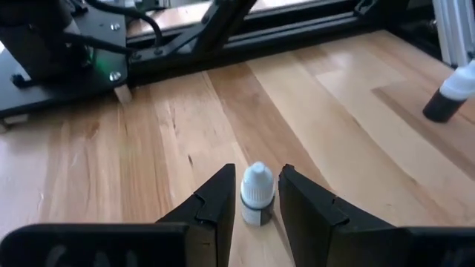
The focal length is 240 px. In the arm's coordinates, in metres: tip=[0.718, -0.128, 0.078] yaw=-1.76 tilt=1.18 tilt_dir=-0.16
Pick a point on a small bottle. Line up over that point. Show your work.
Small bottle: pixel (258, 193)
Where the gripper would land: (261, 189)
Offset right in the picture ≈ -0.001 m
Offset up in the picture ≈ 0.000 m
Picture right, in the arm's axes = (cos(yaw), sin(yaw)) = (cos(-1.76), sin(-1.76)) = (-0.188, -0.982)
Picture up, in the arm's axes = (-sin(yaw), cos(yaw)) = (0.982, -0.188)
Move = offset right × picture right + offset up × picture up = -0.001 × (-0.188, -0.982) + 0.000 × (0.982, -0.188) = (0.000, 0.001) m
Target = tip + move = (0.718, -0.128) + (0.000, 0.001) = (0.718, -0.127) m
Distance to move = √(0.000² + 0.001²) = 0.001 m
Lined up already (within 0.02 m)? 0.001 < 0.02, so yes
